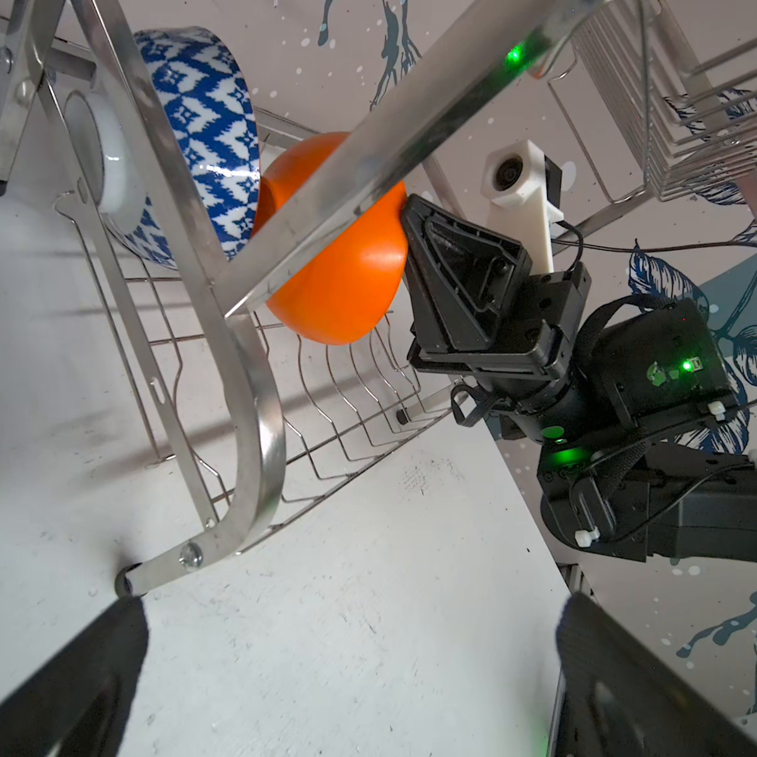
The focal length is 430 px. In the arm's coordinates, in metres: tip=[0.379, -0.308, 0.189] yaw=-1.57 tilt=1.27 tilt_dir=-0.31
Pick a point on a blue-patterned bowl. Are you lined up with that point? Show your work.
Blue-patterned bowl: pixel (205, 131)
Where the gripper would land if lowered straight down: (72, 679)
Offset right in the image ≈ -0.058 m, ignoring height (the point only appears right of the landing spot because of the viewpoint)
Offset up in the image ≈ 0.171 m
Image right, in the arm's axes = (cos(yaw), sin(yaw)) = (cos(-1.57), sin(-1.57)) = (0.001, -1.000)
Image up, in the arm's axes = (-sin(yaw), cos(yaw)) = (1.000, 0.001)
Move = offset right * image right + offset up * image up = -0.058 * (0.001, -1.000) + 0.171 * (1.000, 0.001) = (0.171, 0.058) m
New position = tip + move = (0.379, -0.308) + (0.171, 0.058) = (0.550, -0.250) m
Distance to move = sqrt(0.171^2 + 0.058^2) = 0.181 m
Lined up (within 0.02 m)? 0.181 >= 0.02, so no
